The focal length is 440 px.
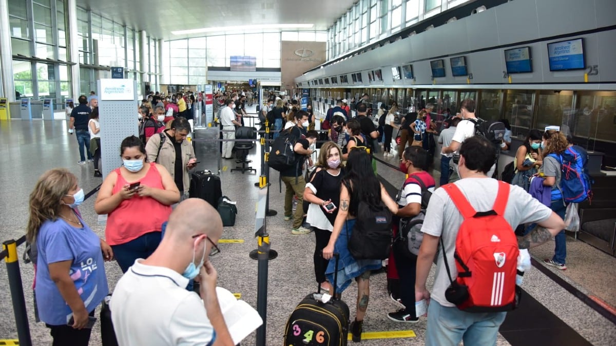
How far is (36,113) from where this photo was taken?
27.6 metres

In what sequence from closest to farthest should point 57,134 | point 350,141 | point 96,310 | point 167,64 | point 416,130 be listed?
point 96,310
point 350,141
point 416,130
point 57,134
point 167,64

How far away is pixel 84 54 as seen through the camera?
3716 centimetres

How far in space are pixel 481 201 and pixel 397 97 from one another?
18.5 meters

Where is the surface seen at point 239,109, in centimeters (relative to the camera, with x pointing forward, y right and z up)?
(1766, -276, 254)

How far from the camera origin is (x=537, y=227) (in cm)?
270

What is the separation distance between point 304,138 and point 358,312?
151 inches

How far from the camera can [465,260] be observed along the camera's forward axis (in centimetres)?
224

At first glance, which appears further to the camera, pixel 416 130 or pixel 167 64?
pixel 167 64

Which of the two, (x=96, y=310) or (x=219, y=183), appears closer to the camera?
(x=96, y=310)

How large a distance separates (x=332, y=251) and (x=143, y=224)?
1532 millimetres

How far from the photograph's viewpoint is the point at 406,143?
13.4 meters

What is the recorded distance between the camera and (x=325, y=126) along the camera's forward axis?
44.3 feet

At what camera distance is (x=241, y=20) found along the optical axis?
48.1 metres

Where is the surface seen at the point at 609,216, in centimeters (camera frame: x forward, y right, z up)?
(734, 504, -73)

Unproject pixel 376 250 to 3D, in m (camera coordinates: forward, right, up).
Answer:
(3.40, 0.53, -0.60)

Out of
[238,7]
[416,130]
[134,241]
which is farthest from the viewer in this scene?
[238,7]

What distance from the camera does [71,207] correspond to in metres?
2.78

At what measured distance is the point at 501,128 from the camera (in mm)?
8586

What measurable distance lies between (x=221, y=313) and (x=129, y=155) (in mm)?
2332

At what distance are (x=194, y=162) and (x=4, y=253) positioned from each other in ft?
9.05

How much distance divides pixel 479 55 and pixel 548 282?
6.22 m

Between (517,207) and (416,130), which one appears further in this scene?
(416,130)
